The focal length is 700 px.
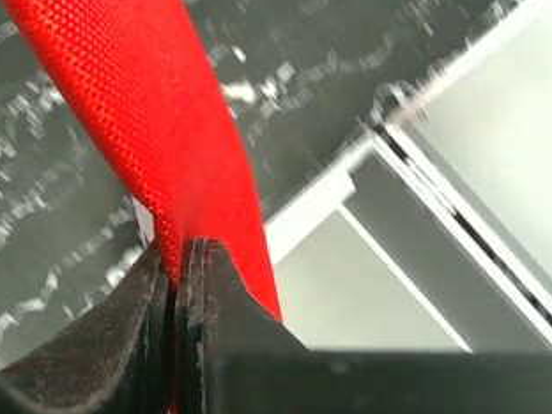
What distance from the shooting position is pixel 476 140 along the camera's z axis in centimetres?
36.5

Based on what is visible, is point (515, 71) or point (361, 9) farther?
point (361, 9)

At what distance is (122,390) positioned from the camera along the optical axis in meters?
0.07

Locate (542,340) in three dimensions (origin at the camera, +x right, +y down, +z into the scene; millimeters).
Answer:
(130, 65, 356)

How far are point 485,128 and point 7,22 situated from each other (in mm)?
300

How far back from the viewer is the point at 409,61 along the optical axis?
478 mm

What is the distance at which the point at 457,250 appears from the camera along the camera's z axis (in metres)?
0.35

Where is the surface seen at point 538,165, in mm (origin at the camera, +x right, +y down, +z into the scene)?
(132, -21, 362)

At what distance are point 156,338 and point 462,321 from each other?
0.35m

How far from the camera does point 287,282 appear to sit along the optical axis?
0.45 metres

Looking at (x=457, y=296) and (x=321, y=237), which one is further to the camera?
(x=321, y=237)

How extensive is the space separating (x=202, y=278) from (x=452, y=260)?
0.901ft

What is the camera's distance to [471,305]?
39.7cm

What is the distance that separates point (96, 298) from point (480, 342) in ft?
0.77

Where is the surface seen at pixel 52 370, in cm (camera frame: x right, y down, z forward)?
(-2.5, 1.8, 7.6)

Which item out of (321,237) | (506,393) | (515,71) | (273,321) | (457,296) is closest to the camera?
(506,393)

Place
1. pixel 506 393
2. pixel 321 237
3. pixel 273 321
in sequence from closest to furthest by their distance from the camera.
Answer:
pixel 506 393 < pixel 273 321 < pixel 321 237

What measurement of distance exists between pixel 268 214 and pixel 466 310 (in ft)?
0.43

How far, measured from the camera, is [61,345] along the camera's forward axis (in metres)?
0.09

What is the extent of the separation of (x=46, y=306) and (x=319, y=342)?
17.0cm

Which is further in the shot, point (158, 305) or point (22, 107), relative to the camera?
point (22, 107)

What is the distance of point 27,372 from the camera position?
7.6 cm

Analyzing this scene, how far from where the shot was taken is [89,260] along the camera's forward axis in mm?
427
